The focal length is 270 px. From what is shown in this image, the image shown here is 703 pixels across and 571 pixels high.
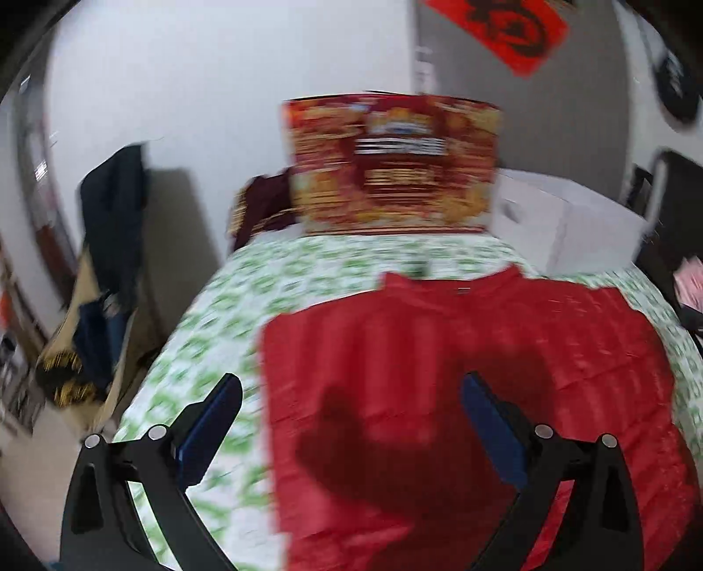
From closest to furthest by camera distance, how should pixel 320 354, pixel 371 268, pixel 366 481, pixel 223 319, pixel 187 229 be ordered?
pixel 366 481 < pixel 320 354 < pixel 223 319 < pixel 371 268 < pixel 187 229

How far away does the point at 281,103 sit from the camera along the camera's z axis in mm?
504

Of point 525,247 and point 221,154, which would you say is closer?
point 525,247

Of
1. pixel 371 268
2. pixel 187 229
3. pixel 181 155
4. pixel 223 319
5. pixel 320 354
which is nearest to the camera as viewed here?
pixel 320 354

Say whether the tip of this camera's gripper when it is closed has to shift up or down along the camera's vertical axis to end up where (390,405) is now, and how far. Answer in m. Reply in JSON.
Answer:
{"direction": "down", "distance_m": 0.038}

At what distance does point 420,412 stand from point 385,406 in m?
0.025

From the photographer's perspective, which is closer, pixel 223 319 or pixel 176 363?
pixel 176 363

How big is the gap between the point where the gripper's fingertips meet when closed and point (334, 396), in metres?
0.065

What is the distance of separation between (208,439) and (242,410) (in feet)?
0.529

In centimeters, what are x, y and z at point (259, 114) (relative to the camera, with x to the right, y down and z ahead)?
(-23.3, -44.7, 51.7)

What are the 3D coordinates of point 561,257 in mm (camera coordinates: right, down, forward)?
(332, -67, 342)

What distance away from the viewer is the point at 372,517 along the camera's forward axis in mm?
118

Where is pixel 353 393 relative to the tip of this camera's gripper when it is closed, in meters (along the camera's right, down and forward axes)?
(-0.001, 0.032, 0.053)

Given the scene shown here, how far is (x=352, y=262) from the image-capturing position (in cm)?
41.1

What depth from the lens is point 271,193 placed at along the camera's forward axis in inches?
22.08

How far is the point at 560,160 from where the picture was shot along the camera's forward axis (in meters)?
0.507

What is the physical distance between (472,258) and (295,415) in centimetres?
35.6

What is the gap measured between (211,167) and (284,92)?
0.278 m

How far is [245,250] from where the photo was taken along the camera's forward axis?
0.473 meters

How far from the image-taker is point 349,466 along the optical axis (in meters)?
0.145

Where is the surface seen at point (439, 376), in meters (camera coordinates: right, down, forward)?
(0.062, 0.058, 0.190)

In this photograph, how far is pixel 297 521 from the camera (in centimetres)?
12.0

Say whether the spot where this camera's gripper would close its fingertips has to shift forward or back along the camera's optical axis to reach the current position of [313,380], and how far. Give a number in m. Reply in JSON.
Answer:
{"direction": "forward", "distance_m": 0.069}

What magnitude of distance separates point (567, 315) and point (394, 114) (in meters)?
0.388

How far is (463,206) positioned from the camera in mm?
474

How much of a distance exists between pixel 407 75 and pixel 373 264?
18.39 inches

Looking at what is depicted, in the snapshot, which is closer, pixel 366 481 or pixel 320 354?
pixel 366 481
